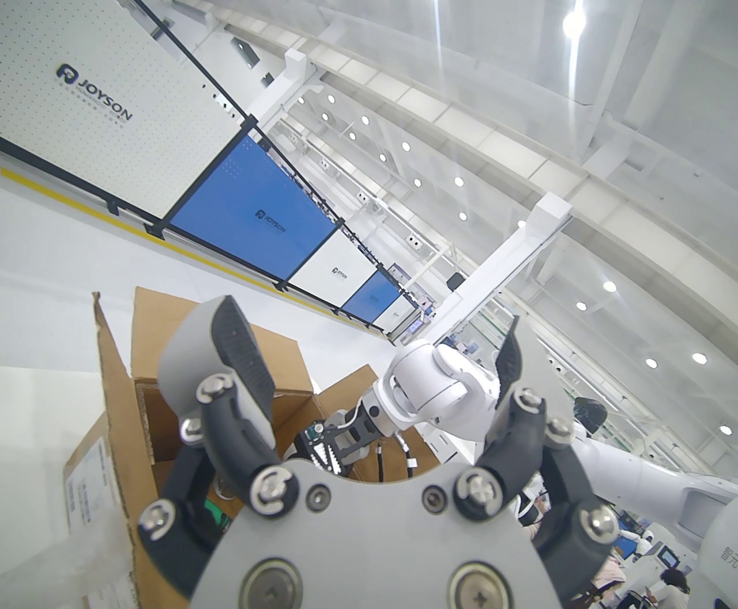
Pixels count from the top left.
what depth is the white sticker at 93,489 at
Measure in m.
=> 0.24m.
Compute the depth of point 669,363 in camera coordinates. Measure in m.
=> 5.62m.
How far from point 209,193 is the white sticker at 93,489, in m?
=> 2.36m.
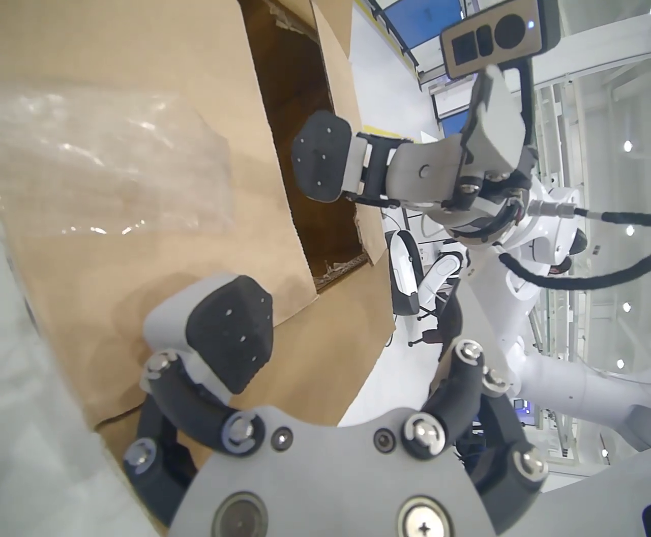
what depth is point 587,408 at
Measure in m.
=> 0.36m.
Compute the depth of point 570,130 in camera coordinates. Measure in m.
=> 4.65m.
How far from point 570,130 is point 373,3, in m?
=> 4.90m.
